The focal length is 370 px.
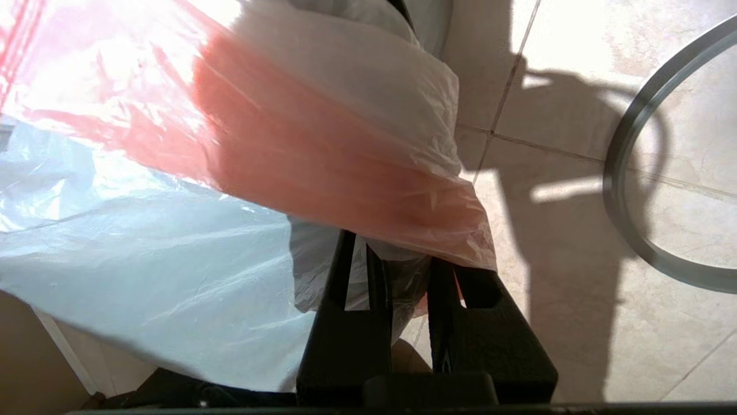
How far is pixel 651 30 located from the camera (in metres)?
0.270

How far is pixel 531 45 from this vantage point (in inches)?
11.72

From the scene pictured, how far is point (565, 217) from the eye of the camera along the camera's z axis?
1.193ft

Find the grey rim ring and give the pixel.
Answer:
[625, 191]

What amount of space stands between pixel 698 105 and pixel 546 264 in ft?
0.630

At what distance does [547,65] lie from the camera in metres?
0.302

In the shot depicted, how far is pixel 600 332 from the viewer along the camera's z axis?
420mm

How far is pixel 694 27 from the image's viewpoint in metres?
0.261

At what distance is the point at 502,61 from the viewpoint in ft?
1.018

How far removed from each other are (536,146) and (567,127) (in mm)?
29

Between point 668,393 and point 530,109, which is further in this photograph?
point 668,393

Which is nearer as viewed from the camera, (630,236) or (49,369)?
(630,236)

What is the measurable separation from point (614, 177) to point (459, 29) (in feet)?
0.629

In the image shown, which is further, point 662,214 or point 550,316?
point 550,316

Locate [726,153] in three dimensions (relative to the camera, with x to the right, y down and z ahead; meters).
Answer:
(0.293, -0.047, 0.295)

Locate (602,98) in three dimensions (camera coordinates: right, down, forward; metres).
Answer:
(0.196, -0.093, 0.301)

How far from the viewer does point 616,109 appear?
30.2 centimetres

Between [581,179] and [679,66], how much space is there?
0.110 metres
